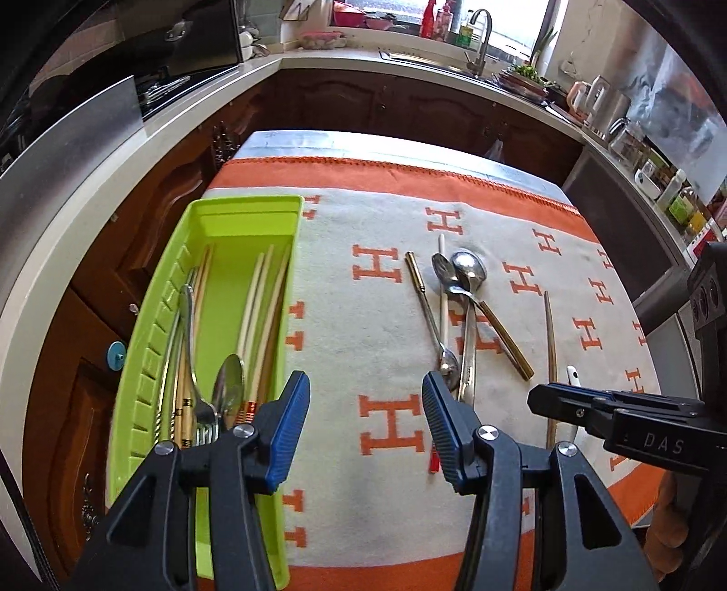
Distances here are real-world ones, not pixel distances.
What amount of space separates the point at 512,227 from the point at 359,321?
0.884 ft

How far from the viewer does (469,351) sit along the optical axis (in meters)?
0.223

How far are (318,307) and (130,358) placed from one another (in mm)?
157

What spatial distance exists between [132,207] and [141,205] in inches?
0.77

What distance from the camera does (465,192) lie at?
36.3cm

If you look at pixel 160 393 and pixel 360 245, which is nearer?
pixel 160 393

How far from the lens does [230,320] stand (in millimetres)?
214

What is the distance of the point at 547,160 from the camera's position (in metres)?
0.777

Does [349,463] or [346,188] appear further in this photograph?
[346,188]

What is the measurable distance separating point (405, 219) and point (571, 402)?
0.255 m

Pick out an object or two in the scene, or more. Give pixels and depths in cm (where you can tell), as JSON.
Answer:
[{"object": "H-patterned cloth", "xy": [373, 327], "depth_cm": 22.9}, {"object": "pale counter", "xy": [91, 190]}, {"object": "spoon", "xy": [230, 387], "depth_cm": 17.0}, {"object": "lime-green tray", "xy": [245, 202], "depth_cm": 23.6}, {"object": "tap", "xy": [482, 53]}]

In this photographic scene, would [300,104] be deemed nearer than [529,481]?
No

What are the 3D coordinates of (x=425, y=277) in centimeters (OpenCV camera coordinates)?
(6.1, -3.1, 26.6)

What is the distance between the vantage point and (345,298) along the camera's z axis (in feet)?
0.789

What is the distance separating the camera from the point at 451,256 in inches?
11.10

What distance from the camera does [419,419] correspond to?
192 mm

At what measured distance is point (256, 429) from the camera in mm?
78

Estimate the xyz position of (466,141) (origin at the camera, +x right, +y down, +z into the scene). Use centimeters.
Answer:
(35.5, -57.1, 78.2)
